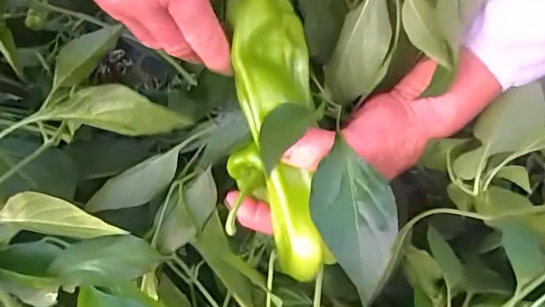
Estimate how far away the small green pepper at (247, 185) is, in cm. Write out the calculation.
Edges: (236, 150), (234, 235)
Real span ≈ 5.3 cm
Span in the image = √((236 - 234)² + (235 - 150)²) = 85 px
Focal length ≈ 490 px
Depth = focal length · real span / span in the image = 490 · 5.3 / 85 = 30.6 cm
